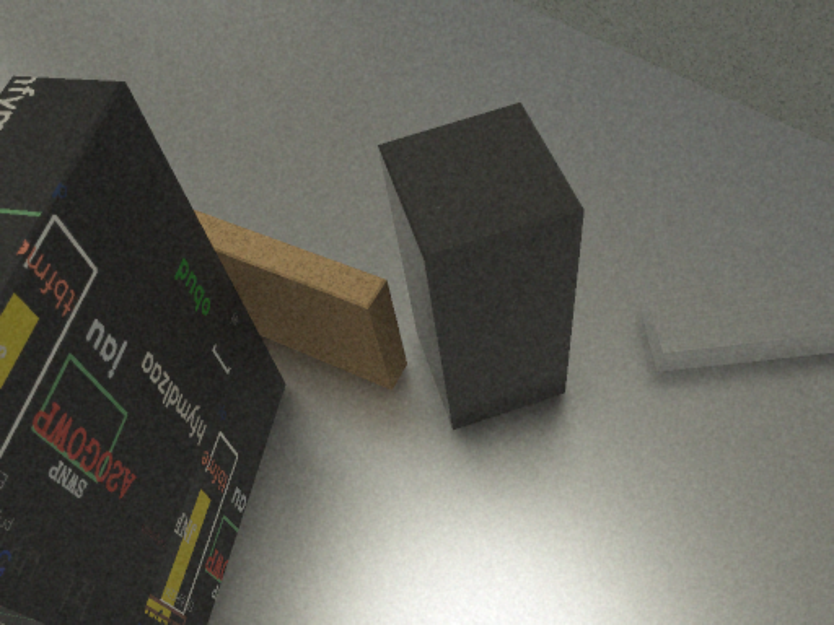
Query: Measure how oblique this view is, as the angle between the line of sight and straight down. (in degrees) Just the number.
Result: 34
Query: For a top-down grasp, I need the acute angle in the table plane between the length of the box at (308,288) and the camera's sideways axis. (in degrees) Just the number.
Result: 28
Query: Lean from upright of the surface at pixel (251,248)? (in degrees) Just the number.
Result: 90
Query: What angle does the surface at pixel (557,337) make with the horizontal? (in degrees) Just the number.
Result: 90
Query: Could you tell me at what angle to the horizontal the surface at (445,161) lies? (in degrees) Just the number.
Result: 0
